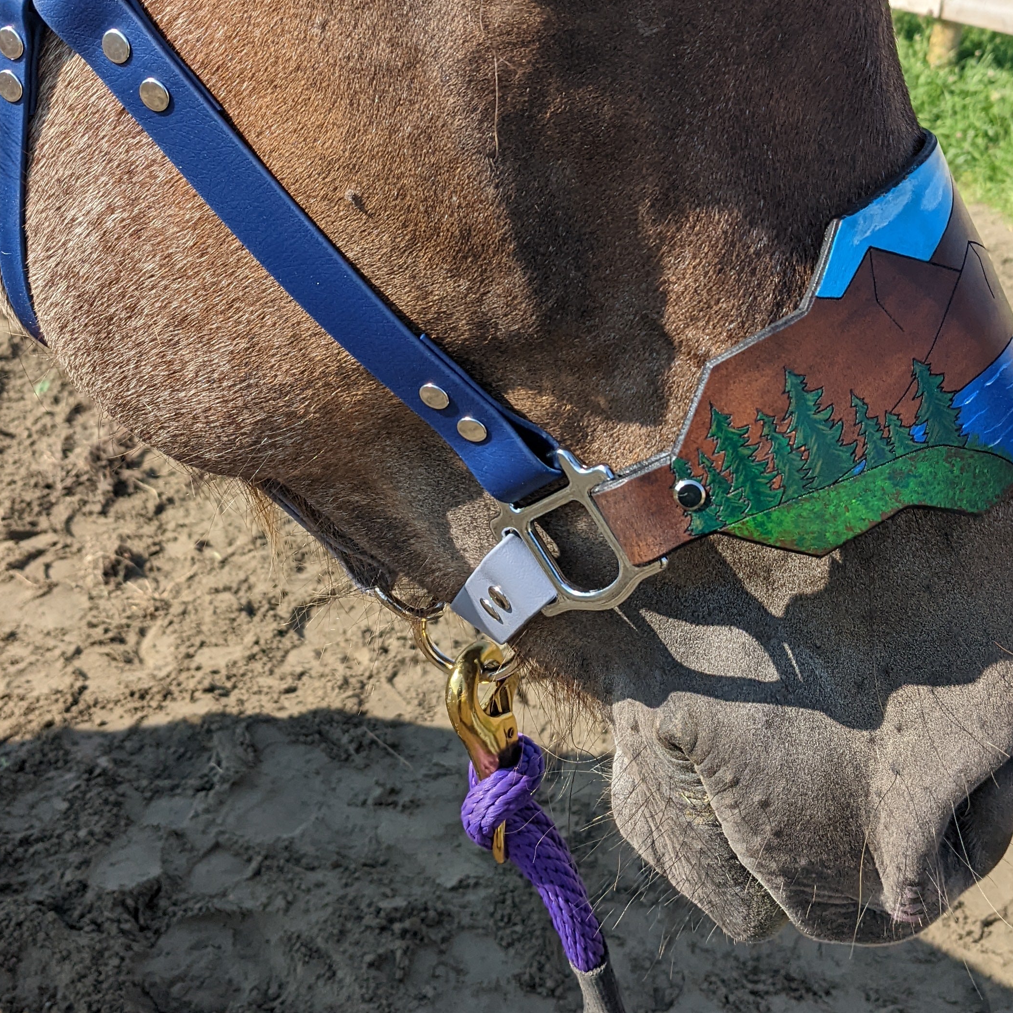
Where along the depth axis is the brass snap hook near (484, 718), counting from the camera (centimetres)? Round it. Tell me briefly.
About 54 cm.
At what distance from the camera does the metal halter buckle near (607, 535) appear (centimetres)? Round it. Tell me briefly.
Its depth is about 47 cm.
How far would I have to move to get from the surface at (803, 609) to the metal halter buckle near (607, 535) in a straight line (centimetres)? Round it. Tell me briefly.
That's roughly 7 cm.
